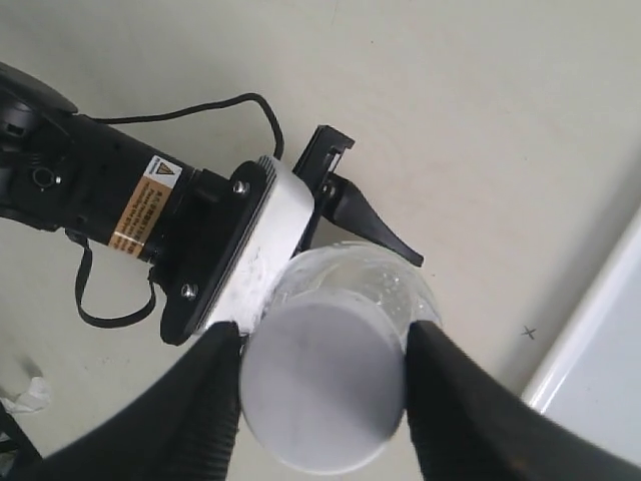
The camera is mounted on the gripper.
**Question:** Please estimate how far the label at x=152, y=192 lies ahead of the gripper tips along its pointing axis. Answer in centimeters. Answer in JSON.
**Answer:** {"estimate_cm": 13.4}

**Question:** Must the end effector translate rightward to align with the label at x=152, y=192? Answer in JSON.
**Answer:** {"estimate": false}

**Question:** up or down, end-effector frame, gripper line to the label at x=152, y=192, how far
Answer in centimeters. Answer in JSON. Use signs: + is up.
**Answer:** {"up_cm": 0.1}

